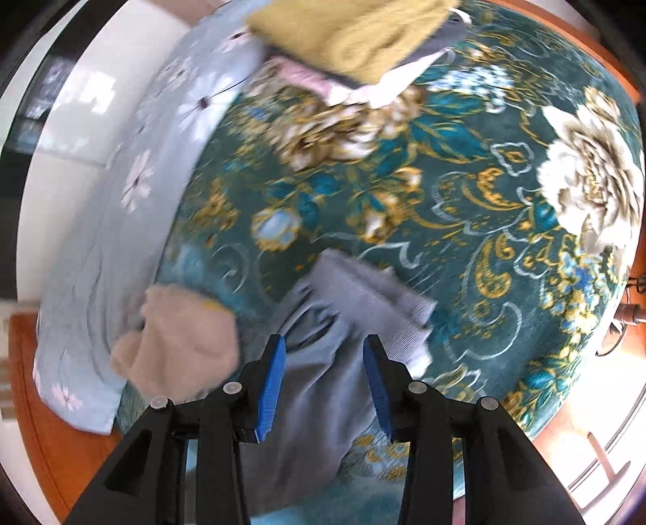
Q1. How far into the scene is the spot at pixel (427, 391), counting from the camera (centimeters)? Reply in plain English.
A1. Relative to the camera, the spot at pixel (427, 391) sits at a depth of 7.3cm.

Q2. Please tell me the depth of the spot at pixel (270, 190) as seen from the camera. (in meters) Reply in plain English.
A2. The estimated depth of the spot at pixel (270, 190) from the camera is 0.353m.

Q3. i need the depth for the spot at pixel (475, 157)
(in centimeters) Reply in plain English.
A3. The spot at pixel (475, 157) appears at a camera distance of 22.7cm.

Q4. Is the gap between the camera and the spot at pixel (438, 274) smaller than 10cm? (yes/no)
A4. No.

